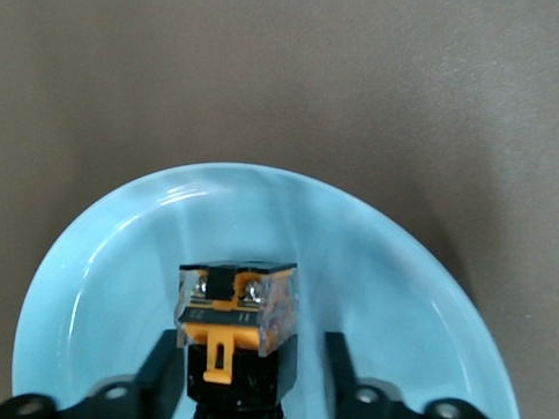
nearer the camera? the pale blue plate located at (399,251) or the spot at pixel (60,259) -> The pale blue plate located at (399,251)
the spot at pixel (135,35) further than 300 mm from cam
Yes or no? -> No
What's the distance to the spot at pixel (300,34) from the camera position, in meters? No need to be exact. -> About 0.15 m
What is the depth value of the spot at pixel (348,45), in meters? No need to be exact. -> About 0.15 m
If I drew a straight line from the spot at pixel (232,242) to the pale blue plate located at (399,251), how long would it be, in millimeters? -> About 58 mm
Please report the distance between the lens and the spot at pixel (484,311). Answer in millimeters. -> About 146 mm
